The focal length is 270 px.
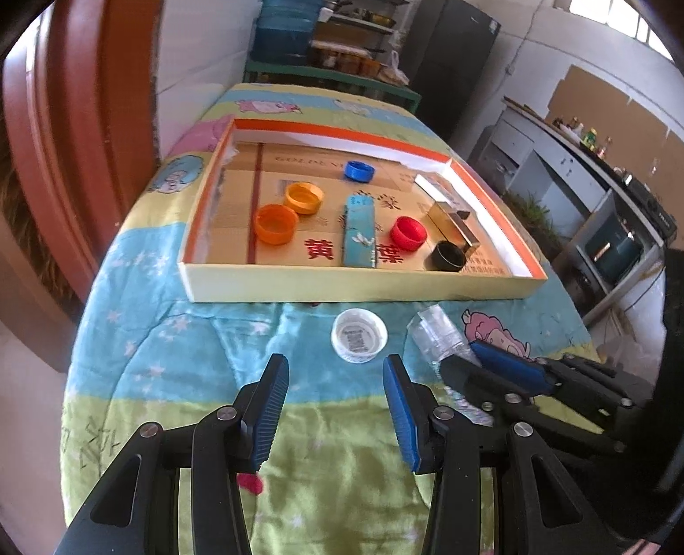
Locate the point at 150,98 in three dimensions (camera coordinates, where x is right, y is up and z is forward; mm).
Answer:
(-181, 176, 169)

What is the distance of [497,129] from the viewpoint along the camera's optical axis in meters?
1.289

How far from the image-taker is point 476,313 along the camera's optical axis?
0.196 meters

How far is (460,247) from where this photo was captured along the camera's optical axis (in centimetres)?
23.6

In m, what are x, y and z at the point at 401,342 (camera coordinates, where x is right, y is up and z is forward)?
(0.037, -0.040, 0.163)

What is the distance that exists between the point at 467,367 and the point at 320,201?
0.511ft

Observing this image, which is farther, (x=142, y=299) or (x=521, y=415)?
(x=142, y=299)

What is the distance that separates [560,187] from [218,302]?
183.0 centimetres

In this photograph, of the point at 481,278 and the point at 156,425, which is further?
the point at 481,278

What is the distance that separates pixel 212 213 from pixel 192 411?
5.48 inches

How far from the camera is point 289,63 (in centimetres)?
87.4

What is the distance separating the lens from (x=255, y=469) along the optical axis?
0.060 m

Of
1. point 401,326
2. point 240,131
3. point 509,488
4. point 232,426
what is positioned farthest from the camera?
point 240,131

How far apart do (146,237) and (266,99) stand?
0.432 m

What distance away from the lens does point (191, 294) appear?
0.135m

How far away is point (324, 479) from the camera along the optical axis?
10.1cm

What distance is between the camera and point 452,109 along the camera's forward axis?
1938 millimetres
